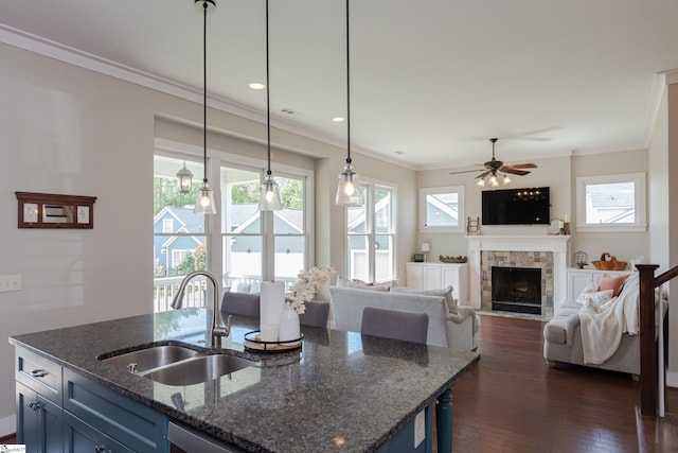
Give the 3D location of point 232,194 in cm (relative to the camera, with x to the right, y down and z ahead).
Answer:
(-131, -39, 514)

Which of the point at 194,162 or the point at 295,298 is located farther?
the point at 194,162

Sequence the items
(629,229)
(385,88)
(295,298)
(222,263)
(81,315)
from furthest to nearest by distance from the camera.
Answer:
1. (629,229)
2. (222,263)
3. (385,88)
4. (81,315)
5. (295,298)

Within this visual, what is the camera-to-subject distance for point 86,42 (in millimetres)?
3121

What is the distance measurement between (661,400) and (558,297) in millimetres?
4062

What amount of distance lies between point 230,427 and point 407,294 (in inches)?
127

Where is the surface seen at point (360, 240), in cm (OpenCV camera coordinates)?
(38, 24, 731)

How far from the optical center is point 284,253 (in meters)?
5.92

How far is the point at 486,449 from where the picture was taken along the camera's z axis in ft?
9.12

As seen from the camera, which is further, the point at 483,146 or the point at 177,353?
the point at 483,146

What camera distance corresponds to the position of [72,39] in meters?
3.07

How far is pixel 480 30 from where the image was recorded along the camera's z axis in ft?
9.66

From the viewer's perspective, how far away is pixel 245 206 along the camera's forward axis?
5297 millimetres

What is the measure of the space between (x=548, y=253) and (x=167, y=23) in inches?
269

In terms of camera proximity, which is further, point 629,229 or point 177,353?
point 629,229

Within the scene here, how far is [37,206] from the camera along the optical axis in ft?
10.1

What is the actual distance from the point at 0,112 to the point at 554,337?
17.2 ft

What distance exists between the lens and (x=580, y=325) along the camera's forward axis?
169 inches

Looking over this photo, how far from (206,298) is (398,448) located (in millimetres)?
3745

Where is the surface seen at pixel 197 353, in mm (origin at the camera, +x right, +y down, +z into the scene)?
(-713, 641, 2104)

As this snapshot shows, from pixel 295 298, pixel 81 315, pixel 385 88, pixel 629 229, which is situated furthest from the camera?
pixel 629 229

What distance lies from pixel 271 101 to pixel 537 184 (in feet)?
17.2

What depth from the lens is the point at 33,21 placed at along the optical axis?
2.80 meters
